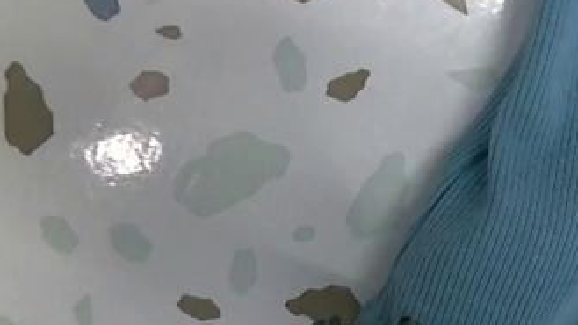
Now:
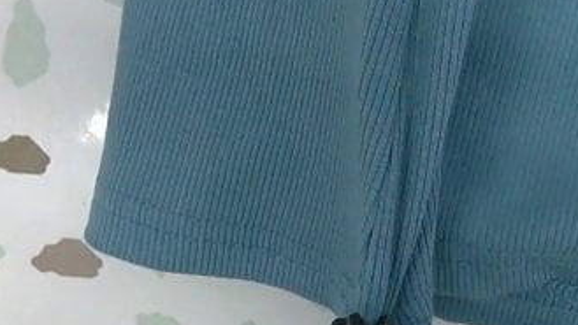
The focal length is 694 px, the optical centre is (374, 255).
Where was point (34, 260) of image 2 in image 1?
out of view
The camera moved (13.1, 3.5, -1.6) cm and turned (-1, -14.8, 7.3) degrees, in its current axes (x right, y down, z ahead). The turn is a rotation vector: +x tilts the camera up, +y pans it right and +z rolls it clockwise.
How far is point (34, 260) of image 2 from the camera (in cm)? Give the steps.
In image 1: out of view, so can't triangulate
Depth: about 19.5 cm
